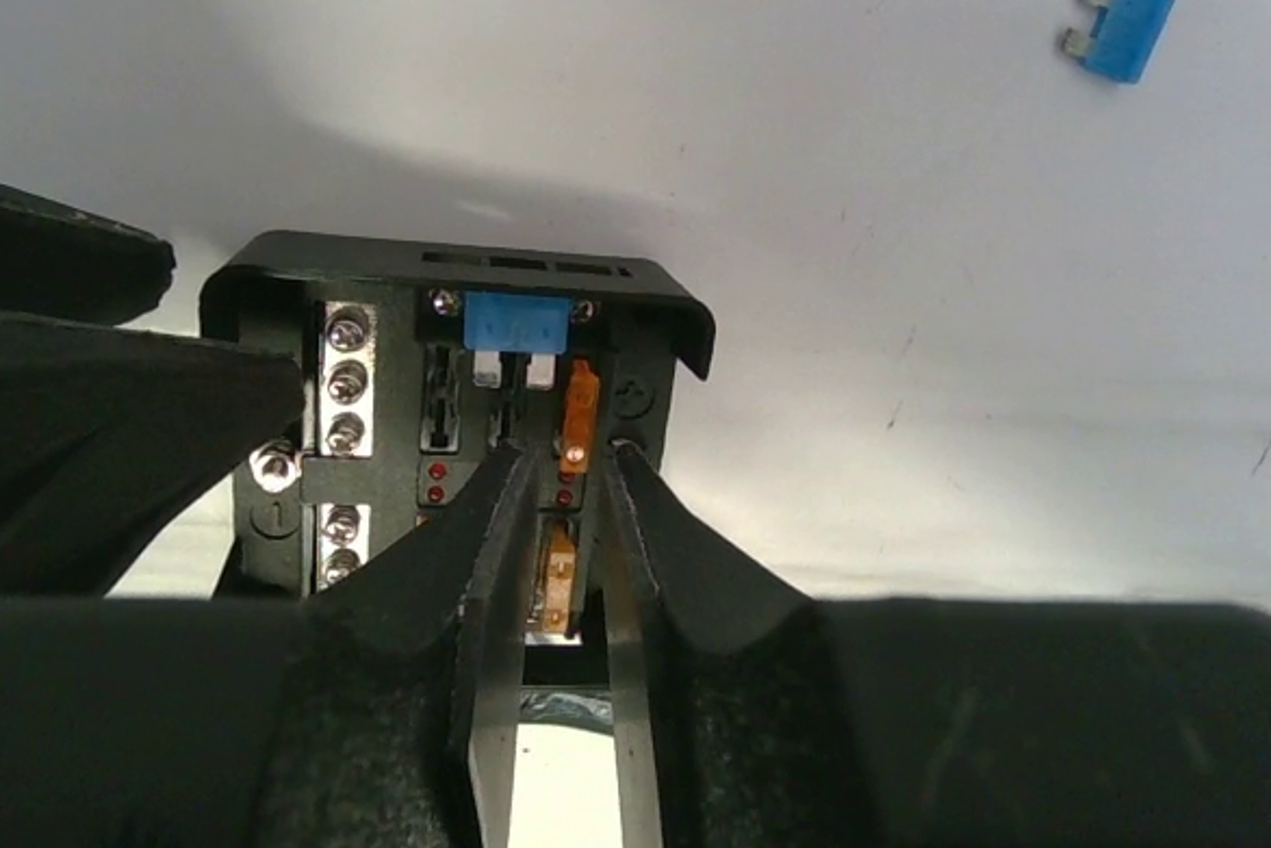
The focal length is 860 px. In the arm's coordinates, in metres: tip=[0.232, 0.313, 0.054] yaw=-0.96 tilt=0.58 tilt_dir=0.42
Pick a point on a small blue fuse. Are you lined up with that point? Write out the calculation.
Small blue fuse: pixel (1113, 48)
Going straight down, the gripper lands at: (545, 435)
Gap right in the picture ≈ 0.123 m
Gap up in the picture ≈ 0.070 m
Picture right, in the arm's axes = (cos(yaw), sin(yaw)) = (cos(-0.96), sin(-0.96)) = (0.574, -0.819)
Picture up, in the arm's axes = (-sin(yaw), cos(yaw)) = (0.819, 0.574)
Move = gap right * picture right + gap up * picture up = 0.123 * (0.574, -0.819) + 0.070 * (0.819, 0.574) = (0.128, -0.061) m
Goal = tip + move = (0.232, 0.313) + (0.128, -0.061) = (0.360, 0.252) m
Length of the move = sqrt(0.128^2 + (-0.061)^2) = 0.142 m
Lined up (within 0.02 m)? 0.142 >= 0.02, so no
